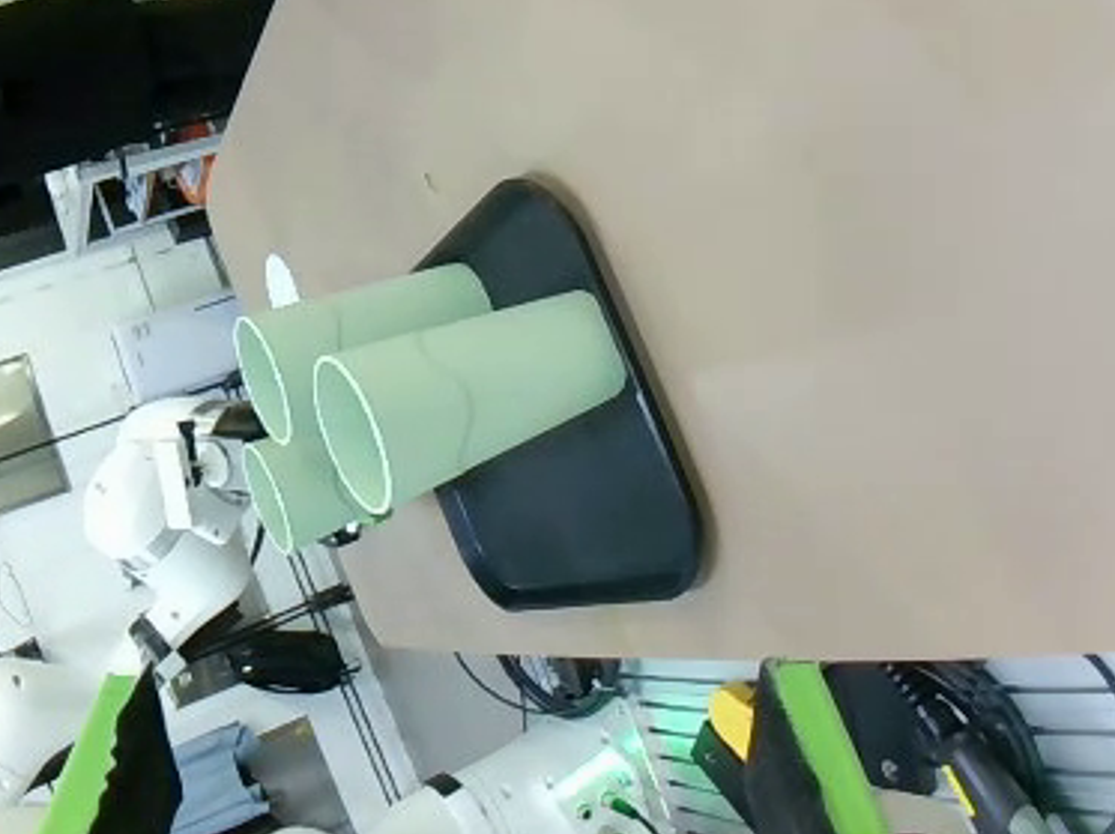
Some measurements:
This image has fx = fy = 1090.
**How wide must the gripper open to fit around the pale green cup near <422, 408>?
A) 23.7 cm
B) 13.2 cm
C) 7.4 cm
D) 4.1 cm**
C

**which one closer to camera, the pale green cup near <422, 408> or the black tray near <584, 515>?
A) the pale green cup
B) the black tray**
A

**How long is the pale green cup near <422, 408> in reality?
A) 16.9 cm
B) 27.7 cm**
A

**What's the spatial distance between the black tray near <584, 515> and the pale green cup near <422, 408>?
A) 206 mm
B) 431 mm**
A

